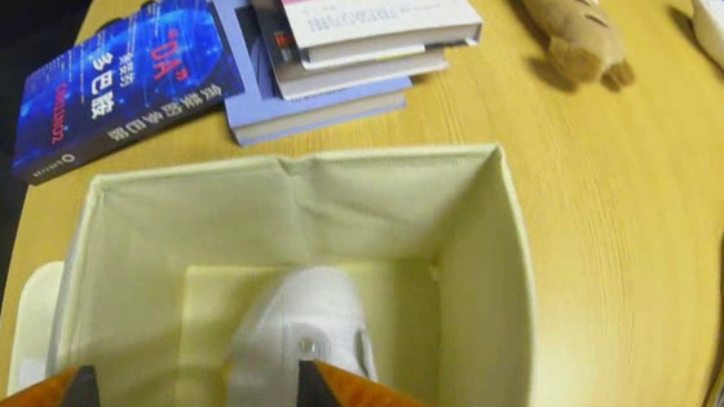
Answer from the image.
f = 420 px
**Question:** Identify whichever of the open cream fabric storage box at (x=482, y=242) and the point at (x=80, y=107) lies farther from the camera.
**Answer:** point at (x=80, y=107)

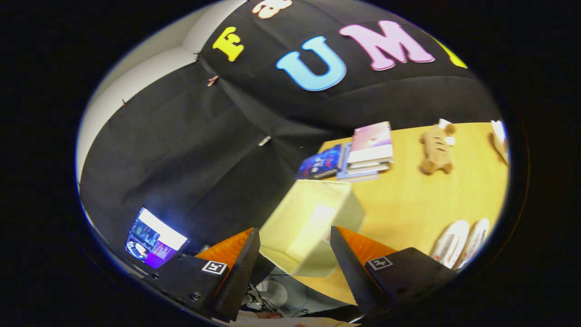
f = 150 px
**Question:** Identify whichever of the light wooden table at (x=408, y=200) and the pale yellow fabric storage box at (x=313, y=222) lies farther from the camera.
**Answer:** pale yellow fabric storage box

